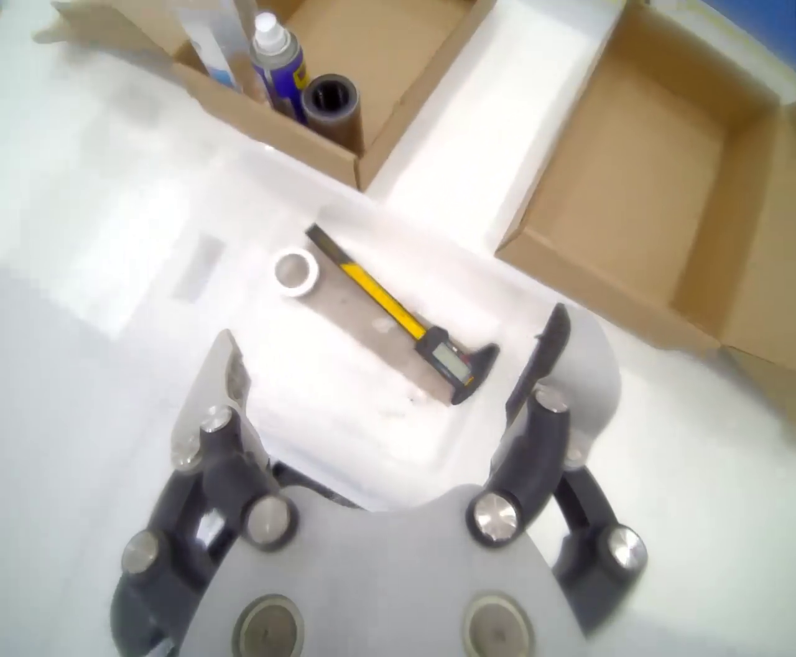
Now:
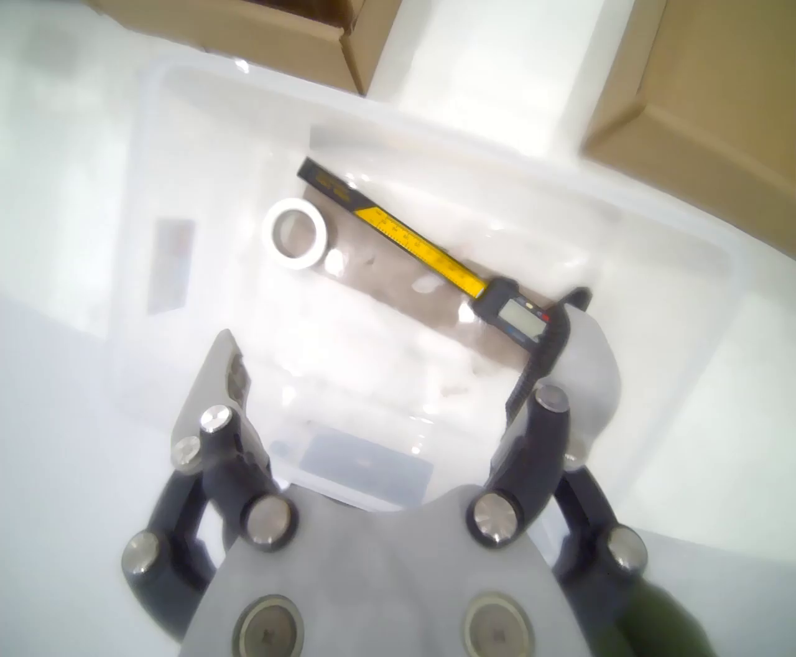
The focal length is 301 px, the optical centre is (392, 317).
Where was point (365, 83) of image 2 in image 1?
[364, 188]
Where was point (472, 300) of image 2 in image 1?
[415, 341]
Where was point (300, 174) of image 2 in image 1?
[306, 233]
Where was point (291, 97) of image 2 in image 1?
[312, 185]
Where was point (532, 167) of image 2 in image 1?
[465, 257]
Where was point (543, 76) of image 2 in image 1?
[476, 205]
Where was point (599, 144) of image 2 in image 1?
[505, 249]
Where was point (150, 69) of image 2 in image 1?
[215, 143]
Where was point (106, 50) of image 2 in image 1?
[183, 120]
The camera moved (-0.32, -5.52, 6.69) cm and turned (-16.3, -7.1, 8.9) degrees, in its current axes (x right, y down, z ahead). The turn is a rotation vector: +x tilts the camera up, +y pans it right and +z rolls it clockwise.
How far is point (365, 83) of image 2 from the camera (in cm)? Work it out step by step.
Same point in image 1: (364, 188)
Lens distortion: small
With the camera's turn undone = (364, 188) rotated by (16.3, 7.1, -8.9) degrees = (369, 76)
Parallax in y = 76 - 83 = -7 px, too small to triangulate
Depth: about 19.6 cm
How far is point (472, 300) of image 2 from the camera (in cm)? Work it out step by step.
Same point in image 1: (415, 341)
Lens distortion: small
With the camera's turn undone = (415, 341) rotated by (16.3, 7.1, -8.9) degrees = (451, 247)
Parallax in y = 247 - 300 = -53 px
Pixels from centre = 247 - 317 = -70 px
Depth = (focal length * move down - pixels from centre * move ahead) / parallax = (301 * (-5.52) - (-70) * 6.69) / (-53) = (-1661.52 - (-468.3)) / (-53) = -1193.22 / (-53) = 22.5 cm
